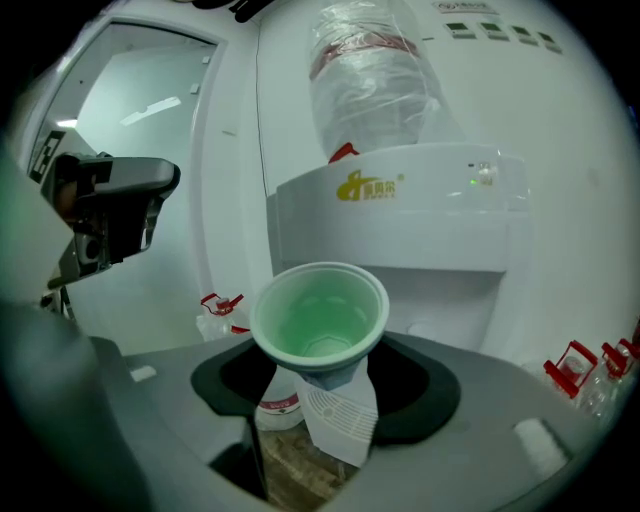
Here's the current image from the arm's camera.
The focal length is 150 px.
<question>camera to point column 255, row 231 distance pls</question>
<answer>729 mm from the camera.</answer>
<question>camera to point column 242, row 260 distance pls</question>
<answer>803 mm from the camera.</answer>
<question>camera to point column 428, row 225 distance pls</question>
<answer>103 mm from the camera.</answer>
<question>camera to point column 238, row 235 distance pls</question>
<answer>784 mm from the camera.</answer>
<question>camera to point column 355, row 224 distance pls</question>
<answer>136 mm from the camera.</answer>
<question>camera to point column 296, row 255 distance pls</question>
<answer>186 mm from the camera.</answer>
